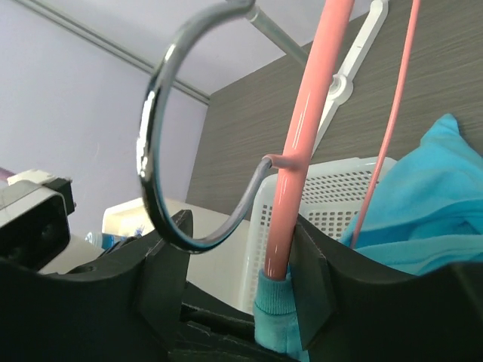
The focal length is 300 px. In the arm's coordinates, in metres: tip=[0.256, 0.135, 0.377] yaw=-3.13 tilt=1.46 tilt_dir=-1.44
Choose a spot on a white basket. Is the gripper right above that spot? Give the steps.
White basket: at (336, 184)
Going straight down, the gripper lands at: (462, 295)
Error right in the picture ≈ -0.098 m
Error up in the picture ≈ 0.169 m
Picture right, in the arm's axes = (cos(yaw), sin(yaw)) = (cos(-3.13), sin(-3.13)) = (-1.000, -0.012)
Picture up, in the arm's axes = (-sin(yaw), cos(yaw)) = (0.012, -1.000)
Move = error right × picture right + error up × picture up = -0.098 × (-1.000, -0.012) + 0.169 × (0.012, -1.000) = (0.100, -0.168) m
New position = tip + move = (0.256, 0.135) + (0.100, -0.168) = (0.356, -0.033) m
Length of the move = √(0.100² + (-0.168)²) = 0.196 m
Lined up (within 0.02 m)? 0.196 ≥ 0.02, so no
